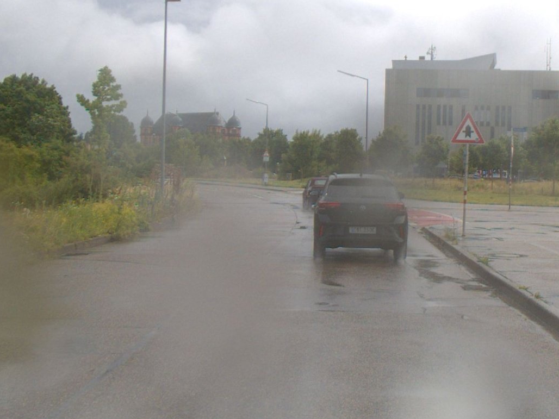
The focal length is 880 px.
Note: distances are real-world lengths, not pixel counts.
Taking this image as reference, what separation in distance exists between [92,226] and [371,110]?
6.91 metres

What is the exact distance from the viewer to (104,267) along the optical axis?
1479 centimetres

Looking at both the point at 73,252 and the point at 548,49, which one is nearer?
the point at 73,252

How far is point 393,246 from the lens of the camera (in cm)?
1550

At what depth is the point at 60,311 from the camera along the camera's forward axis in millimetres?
10243

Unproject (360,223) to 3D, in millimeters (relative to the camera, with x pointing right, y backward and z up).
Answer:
(1435, -15451, -235)

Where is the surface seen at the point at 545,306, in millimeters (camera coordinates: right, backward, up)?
(3027, -9806, -1062)

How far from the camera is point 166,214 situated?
28.9 m

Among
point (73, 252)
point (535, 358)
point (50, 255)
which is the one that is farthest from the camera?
point (73, 252)

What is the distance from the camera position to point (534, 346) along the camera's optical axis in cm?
809

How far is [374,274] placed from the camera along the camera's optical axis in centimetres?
1552

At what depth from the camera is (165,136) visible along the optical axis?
1420 inches

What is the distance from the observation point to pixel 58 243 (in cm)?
1757

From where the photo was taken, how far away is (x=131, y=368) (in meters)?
7.26

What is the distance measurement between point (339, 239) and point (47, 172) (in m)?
19.2

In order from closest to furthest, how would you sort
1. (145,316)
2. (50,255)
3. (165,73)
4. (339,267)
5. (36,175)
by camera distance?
(145,316), (339,267), (50,255), (36,175), (165,73)

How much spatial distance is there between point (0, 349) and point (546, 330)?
17.3 feet

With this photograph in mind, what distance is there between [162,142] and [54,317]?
1044 inches

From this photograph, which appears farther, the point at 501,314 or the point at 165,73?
the point at 165,73

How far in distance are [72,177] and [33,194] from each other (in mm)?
1453

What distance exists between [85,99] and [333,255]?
2421cm

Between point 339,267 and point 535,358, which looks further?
point 339,267

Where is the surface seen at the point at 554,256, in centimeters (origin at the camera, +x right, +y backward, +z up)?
(506, -1582, -84)
